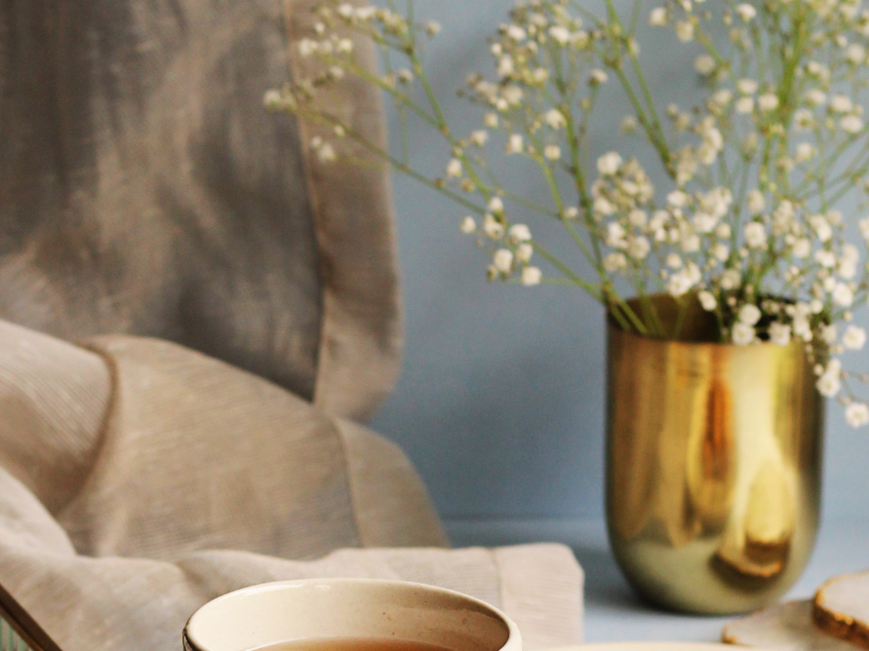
Answer this for the image: the mug rim at (356, 586) closer to the camera than point (749, 53)? Reply YES or NO.

YES

Does point (26, 92) appear closer to the camera than point (423, 622) in this picture? Reply YES or NO.

NO

From the camera, how far is the brass vase at (710, 468)?

about 1.19 m

The brass vase at (710, 468) from the mug rim at (356, 586), distance?

about 0.43 m

Point (197, 37) — depth?

about 1.31 m

